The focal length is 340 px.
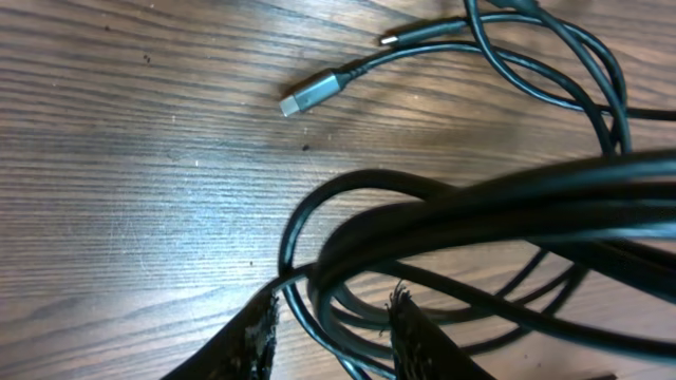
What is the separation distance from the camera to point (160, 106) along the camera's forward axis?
0.145 m

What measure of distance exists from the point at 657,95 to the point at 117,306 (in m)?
0.355

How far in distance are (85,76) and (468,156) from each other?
0.629 feet

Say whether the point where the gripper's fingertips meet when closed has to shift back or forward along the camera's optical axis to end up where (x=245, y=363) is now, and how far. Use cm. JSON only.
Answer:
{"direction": "back", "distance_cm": 2.9}

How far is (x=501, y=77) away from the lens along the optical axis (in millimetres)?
184

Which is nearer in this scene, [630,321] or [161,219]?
[161,219]

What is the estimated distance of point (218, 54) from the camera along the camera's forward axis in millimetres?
142

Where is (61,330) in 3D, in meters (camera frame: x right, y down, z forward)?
(-0.152, 0.077, 0.186)

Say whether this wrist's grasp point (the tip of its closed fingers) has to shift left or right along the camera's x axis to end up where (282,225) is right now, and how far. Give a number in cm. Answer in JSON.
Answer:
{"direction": "left", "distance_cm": 3.1}

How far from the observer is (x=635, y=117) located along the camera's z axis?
223 millimetres

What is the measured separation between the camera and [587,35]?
0.553 ft

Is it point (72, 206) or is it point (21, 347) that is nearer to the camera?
point (72, 206)

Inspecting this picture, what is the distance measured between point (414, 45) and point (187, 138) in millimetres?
113

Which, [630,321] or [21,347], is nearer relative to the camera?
[21,347]

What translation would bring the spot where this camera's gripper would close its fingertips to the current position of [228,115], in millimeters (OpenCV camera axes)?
(-49, -68, 60)

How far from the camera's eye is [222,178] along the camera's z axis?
0.554ft

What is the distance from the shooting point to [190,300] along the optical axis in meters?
0.200

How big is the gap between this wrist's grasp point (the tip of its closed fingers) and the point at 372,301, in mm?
157

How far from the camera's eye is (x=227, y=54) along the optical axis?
14.3 cm

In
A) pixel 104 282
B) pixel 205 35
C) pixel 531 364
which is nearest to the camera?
pixel 205 35

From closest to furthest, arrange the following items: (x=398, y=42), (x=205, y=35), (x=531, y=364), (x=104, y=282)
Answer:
(x=205, y=35) < (x=398, y=42) < (x=104, y=282) < (x=531, y=364)

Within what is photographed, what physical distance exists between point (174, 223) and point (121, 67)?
0.250 ft

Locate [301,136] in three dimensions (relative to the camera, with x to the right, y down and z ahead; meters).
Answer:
(-0.018, -0.027, 0.170)

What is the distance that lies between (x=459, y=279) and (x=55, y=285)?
0.252m

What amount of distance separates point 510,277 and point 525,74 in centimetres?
16.5

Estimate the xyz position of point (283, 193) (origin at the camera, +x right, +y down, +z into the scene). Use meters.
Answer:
(-0.029, 0.002, 0.182)

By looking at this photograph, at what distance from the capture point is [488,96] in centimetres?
18.7
